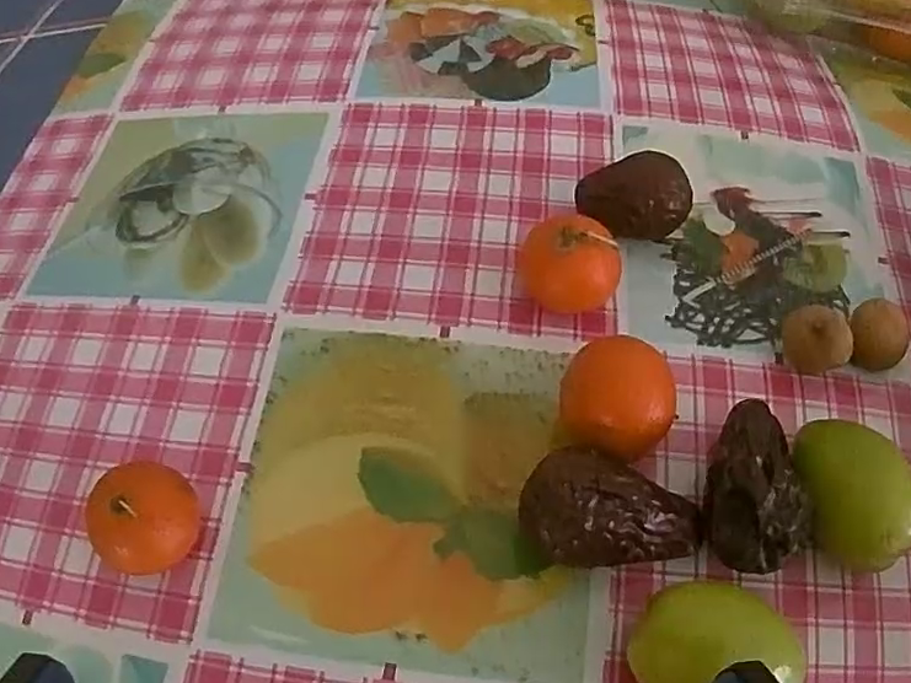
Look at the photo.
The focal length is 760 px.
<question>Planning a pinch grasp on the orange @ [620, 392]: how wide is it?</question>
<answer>Probably around 4 cm.</answer>
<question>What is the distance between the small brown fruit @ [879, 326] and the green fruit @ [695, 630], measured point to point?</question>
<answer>I'd say 14 cm.</answer>
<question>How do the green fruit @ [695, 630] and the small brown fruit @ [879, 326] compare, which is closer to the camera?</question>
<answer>The green fruit, I think.</answer>
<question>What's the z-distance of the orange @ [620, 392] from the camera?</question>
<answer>Looks like 21 cm.</answer>
